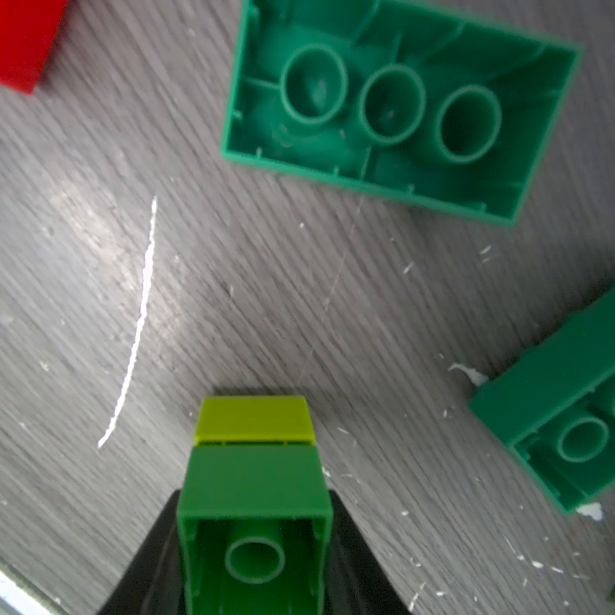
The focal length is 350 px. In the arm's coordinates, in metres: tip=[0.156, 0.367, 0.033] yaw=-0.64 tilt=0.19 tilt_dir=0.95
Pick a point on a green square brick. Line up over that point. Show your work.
Green square brick: at (256, 510)
Going straight down, the gripper lands at: (264, 507)
Offset right in the picture ≈ -0.002 m
Offset up in the picture ≈ 0.017 m
Picture right, in the arm's axes = (cos(yaw), sin(yaw)) = (cos(-0.64), sin(-0.64)) = (0.802, -0.597)
Picture up, in the arm's axes = (-sin(yaw), cos(yaw)) = (0.597, 0.802)
Move = offset right × picture right + offset up × picture up = -0.002 × (0.802, -0.597) + 0.017 × (0.597, 0.802) = (0.009, 0.015) m
Goal = tip + move = (0.156, 0.367) + (0.009, 0.015) = (0.165, 0.382) m
Distance to move = √(0.009² + 0.015²) = 0.017 m
Lined up already (within 0.02 m)? 0.017 < 0.02, so yes
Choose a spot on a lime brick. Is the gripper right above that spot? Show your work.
Lime brick: at (253, 421)
Going straight down, the gripper lands at: (264, 507)
Offset right in the picture ≈ -0.003 m
Offset up in the picture ≈ 0.021 m
Picture right, in the arm's axes = (cos(yaw), sin(yaw)) = (cos(-0.64), sin(-0.64)) = (0.802, -0.597)
Picture up, in the arm's axes = (-sin(yaw), cos(yaw)) = (0.597, 0.802)
Move = offset right × picture right + offset up × picture up = -0.003 × (0.802, -0.597) + 0.021 × (0.597, 0.802) = (0.010, 0.019) m
Goal = tip + move = (0.156, 0.367) + (0.010, 0.019) = (0.166, 0.386) m
Distance to move = √(0.010² + 0.019²) = 0.021 m
Lined up (within 0.02 m)? 0.021 ≥ 0.02, so no
